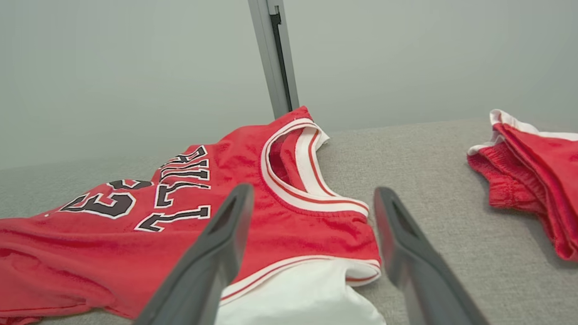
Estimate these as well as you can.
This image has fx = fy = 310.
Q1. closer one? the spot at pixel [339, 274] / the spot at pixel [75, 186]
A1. The spot at pixel [339, 274].

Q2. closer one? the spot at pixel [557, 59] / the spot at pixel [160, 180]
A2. The spot at pixel [160, 180].

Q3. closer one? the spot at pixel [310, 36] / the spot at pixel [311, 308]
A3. The spot at pixel [311, 308].

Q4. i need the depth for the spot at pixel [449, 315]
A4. 6.1 cm.

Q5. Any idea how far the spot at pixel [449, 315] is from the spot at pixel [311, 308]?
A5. 12.9 cm.

